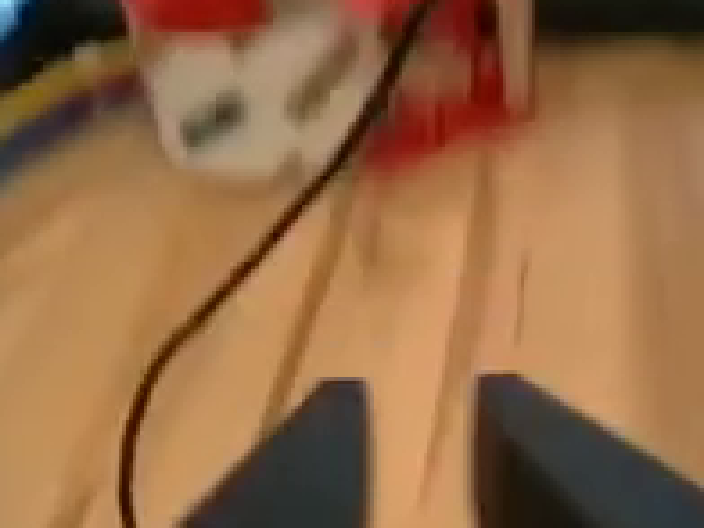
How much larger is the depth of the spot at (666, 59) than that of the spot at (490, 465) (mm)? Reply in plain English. It's 334 mm farther away.
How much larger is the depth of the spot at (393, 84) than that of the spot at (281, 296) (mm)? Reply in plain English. It's 53 mm farther away.
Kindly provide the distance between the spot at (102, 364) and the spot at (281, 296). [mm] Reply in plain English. It comes to 56 mm.
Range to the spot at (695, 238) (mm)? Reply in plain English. Close to 340 mm.
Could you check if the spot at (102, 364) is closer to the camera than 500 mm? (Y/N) Y.
